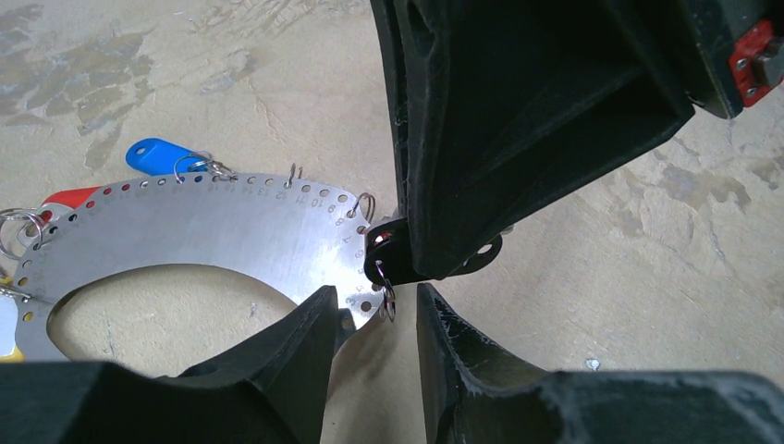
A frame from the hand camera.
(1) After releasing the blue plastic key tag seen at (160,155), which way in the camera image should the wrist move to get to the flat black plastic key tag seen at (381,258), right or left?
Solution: right
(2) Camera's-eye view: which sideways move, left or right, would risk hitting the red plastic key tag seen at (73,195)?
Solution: left
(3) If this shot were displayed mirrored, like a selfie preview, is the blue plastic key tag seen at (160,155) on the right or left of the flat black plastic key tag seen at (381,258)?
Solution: right
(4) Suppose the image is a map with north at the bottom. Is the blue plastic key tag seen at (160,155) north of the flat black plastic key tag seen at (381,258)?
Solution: no
